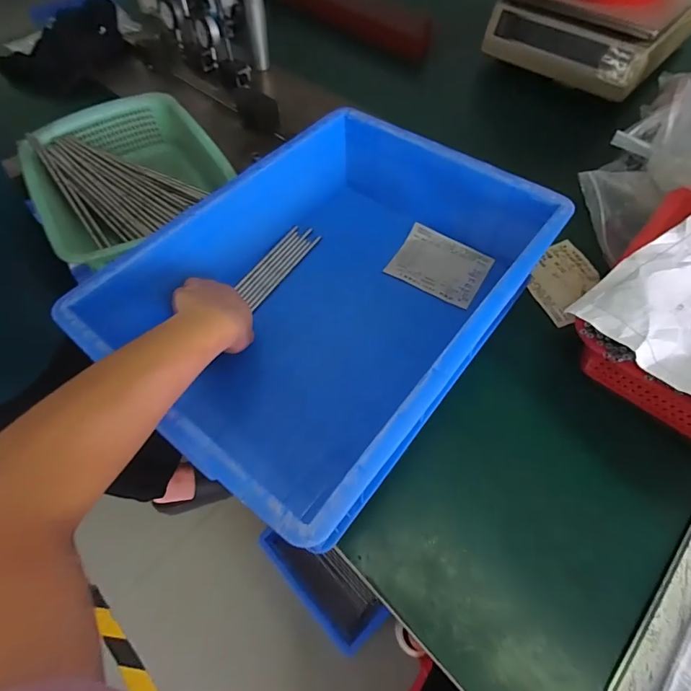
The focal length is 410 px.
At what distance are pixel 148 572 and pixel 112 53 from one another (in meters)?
1.104

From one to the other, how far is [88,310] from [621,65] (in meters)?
0.785

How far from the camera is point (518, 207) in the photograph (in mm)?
440

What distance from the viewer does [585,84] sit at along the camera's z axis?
2.155 ft

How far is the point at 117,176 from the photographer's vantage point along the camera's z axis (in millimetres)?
539

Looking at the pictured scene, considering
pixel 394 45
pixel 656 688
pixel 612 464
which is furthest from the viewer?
pixel 394 45

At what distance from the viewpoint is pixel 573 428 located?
1.371ft

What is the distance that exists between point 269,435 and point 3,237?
42.2cm

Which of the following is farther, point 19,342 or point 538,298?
point 19,342

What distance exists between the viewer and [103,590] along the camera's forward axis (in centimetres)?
94.2

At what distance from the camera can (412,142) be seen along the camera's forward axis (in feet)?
1.519

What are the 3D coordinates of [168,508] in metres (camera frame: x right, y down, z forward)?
(-0.447, 0.411, 1.027)

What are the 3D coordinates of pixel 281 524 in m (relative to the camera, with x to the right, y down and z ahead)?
(-0.040, 0.113, 0.257)

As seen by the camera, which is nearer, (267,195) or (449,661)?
(449,661)

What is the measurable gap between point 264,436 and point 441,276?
0.897ft

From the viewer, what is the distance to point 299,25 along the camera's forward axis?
912 millimetres

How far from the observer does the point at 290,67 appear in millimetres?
957

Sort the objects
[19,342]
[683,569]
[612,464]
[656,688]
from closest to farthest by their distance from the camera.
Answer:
[656,688]
[683,569]
[612,464]
[19,342]

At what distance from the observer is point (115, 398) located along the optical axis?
0.230 m

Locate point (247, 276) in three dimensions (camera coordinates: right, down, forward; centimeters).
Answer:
(-11.8, -8.3, 48.7)

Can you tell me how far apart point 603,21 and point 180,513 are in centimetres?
127.8

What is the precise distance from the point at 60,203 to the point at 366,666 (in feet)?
3.279

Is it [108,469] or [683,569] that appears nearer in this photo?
[108,469]
